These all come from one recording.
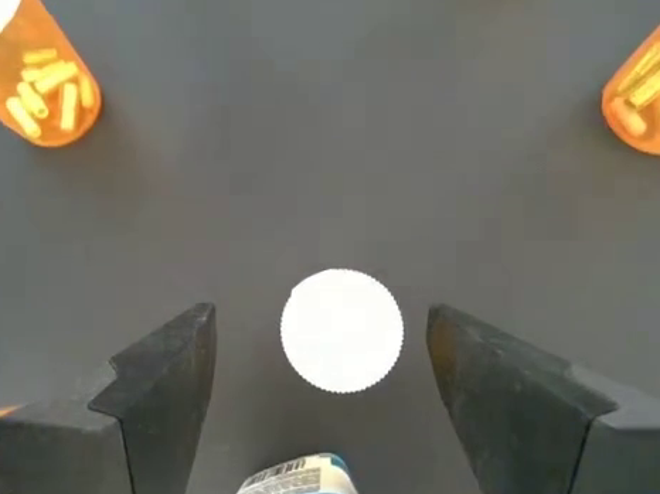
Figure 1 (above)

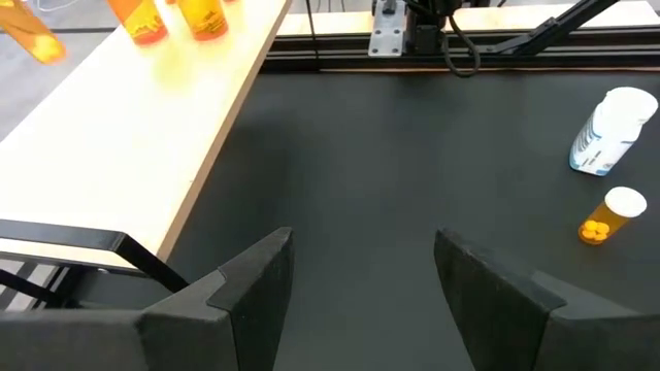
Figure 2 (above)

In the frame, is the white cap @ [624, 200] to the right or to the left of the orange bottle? right
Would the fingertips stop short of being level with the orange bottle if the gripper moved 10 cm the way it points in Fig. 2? yes
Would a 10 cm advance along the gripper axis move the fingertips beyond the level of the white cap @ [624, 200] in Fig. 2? no
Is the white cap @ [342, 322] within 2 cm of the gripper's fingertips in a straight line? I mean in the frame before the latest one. yes
